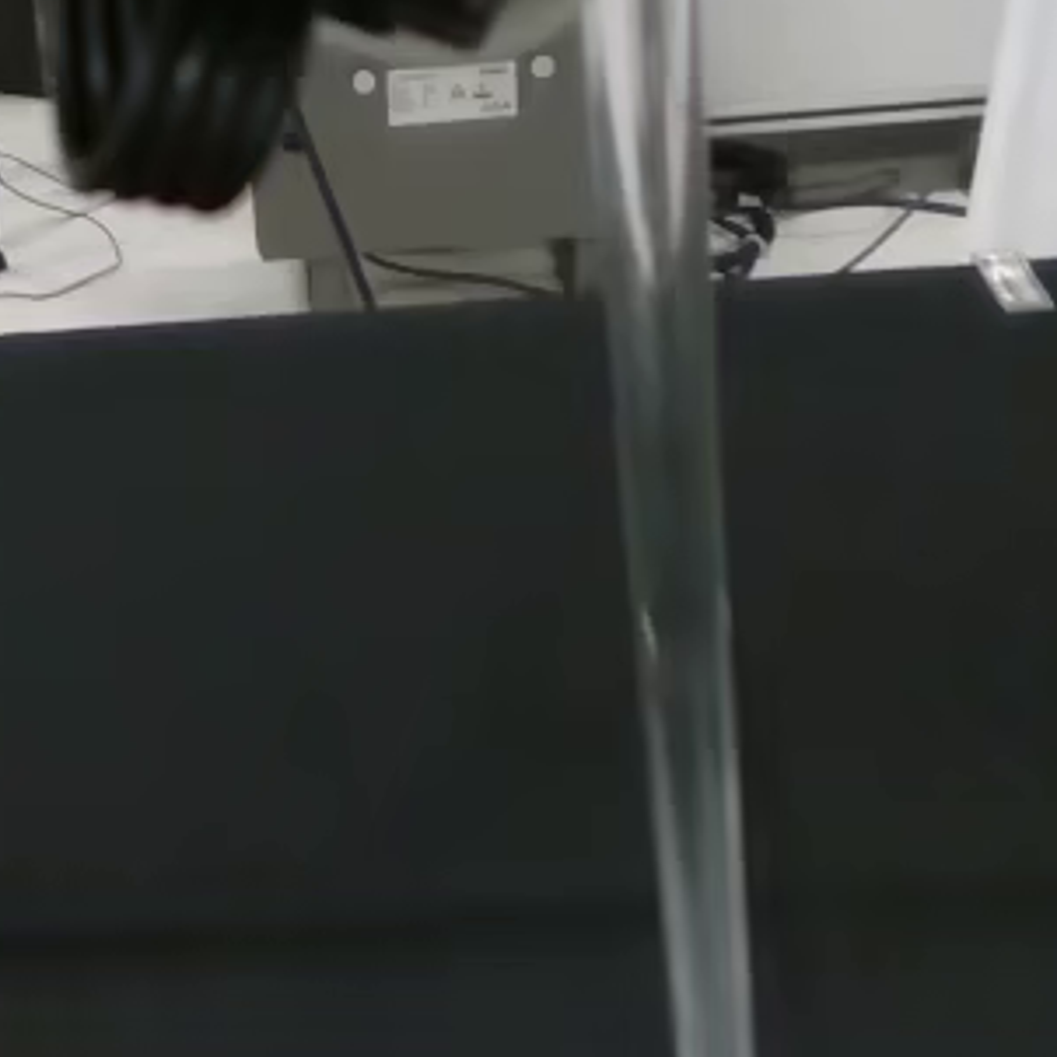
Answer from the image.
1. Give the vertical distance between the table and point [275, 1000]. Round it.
Its height is 0 cm.
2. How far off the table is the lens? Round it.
The camera is at 39 cm.
